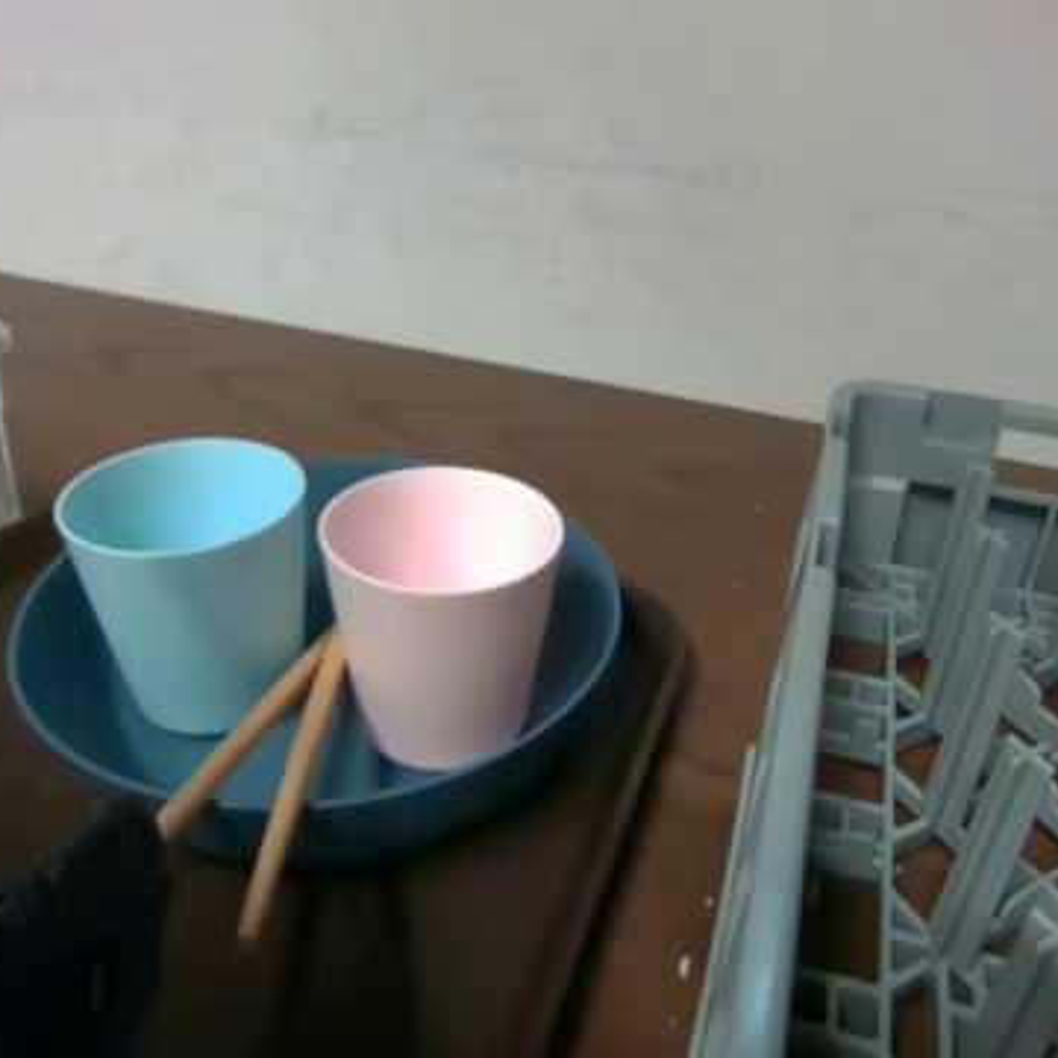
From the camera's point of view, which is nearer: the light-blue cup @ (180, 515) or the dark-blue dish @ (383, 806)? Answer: The dark-blue dish.
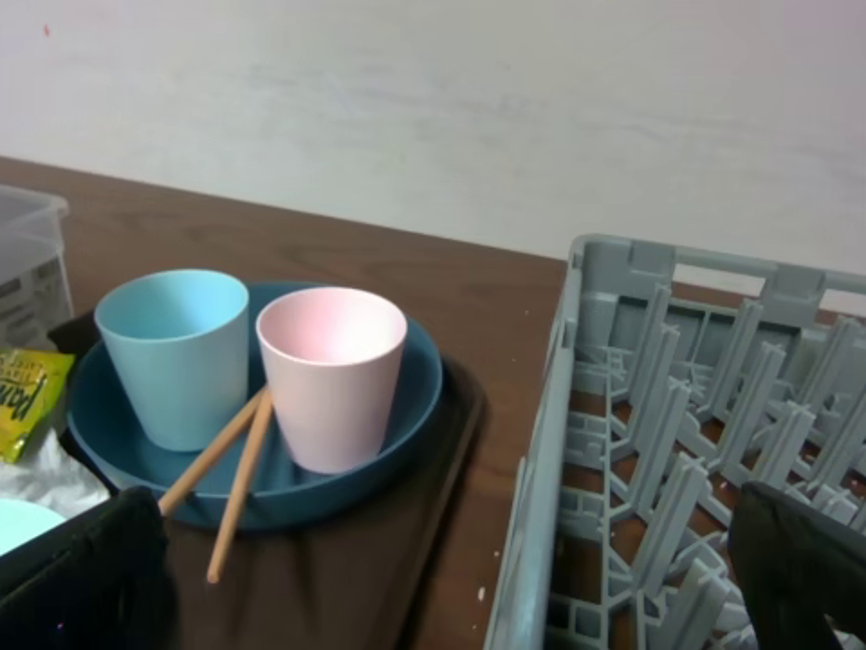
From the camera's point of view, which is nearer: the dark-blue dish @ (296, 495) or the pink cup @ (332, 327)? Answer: The dark-blue dish.
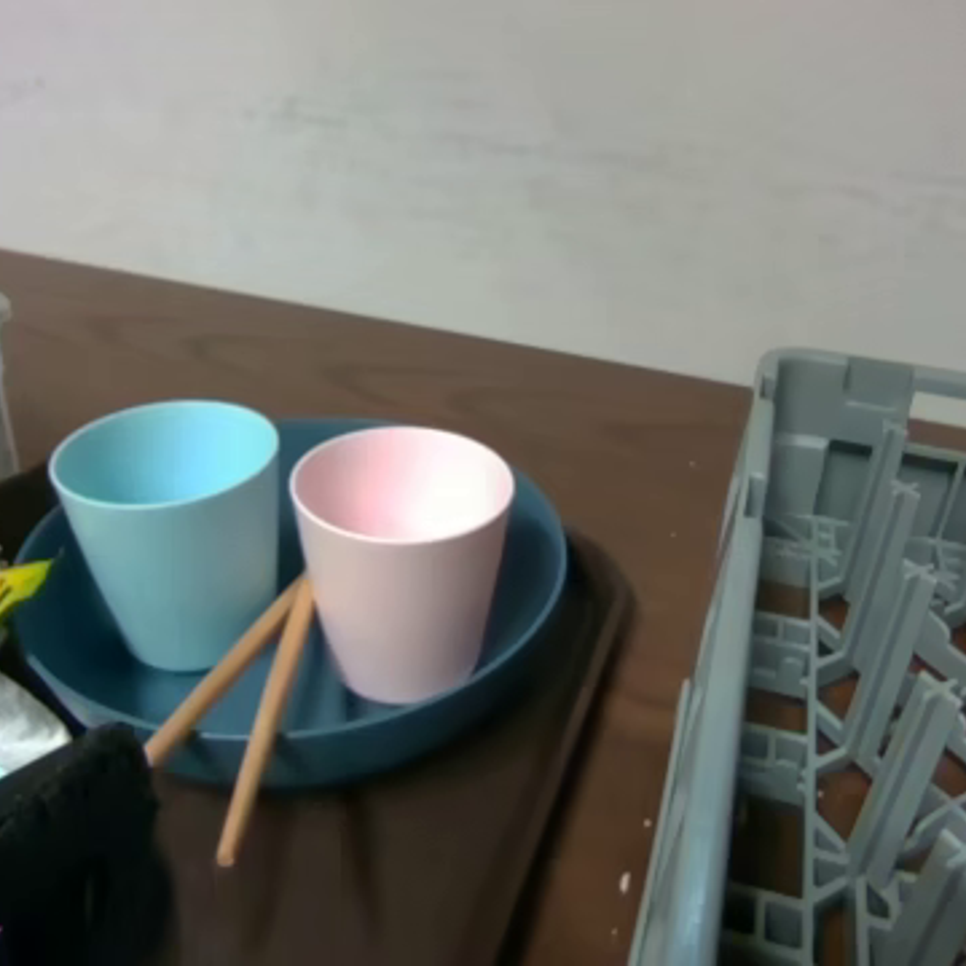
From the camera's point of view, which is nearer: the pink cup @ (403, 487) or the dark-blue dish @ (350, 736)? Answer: The dark-blue dish.
